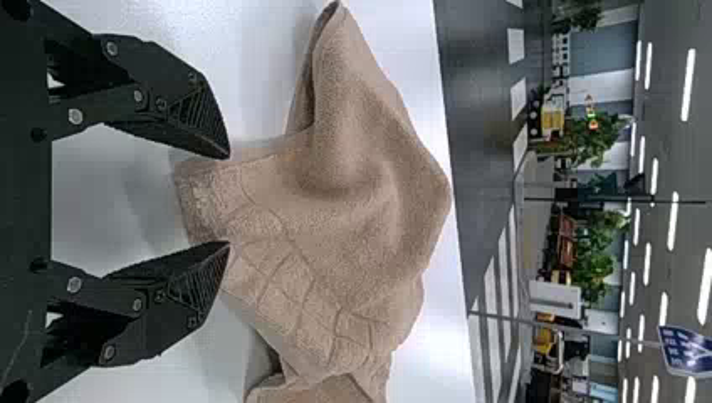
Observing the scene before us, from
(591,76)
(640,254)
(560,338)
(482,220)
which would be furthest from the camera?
(591,76)

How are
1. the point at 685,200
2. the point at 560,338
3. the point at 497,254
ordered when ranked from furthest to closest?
the point at 560,338 → the point at 685,200 → the point at 497,254

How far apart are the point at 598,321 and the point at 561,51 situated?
360.56 inches

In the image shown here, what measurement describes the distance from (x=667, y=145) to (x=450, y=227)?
969.5cm

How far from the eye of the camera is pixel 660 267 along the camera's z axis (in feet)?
24.878

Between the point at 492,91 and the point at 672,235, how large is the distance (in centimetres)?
508.1

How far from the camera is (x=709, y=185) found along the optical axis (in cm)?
532.4

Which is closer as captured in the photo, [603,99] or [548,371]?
[548,371]

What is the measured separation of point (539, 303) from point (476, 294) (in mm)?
3656

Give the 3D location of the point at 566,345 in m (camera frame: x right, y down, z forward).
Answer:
(4.905, 3.384, 8.397)

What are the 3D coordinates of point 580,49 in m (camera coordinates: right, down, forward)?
(7.697, -5.174, 12.378)

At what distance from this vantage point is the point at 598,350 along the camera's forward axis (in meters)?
10.551

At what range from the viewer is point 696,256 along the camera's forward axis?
18.644 ft

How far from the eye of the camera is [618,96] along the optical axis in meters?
12.339

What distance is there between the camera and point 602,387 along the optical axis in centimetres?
1036.4

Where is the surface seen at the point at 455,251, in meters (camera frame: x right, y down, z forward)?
(0.179, 0.092, 0.651)

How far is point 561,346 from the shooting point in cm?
751.8

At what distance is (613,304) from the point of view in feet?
38.038

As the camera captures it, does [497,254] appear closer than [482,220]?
No

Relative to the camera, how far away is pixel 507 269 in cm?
565.3

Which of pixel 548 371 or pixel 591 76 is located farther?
pixel 591 76

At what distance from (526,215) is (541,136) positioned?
2004 mm

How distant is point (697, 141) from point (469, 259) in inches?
198.57
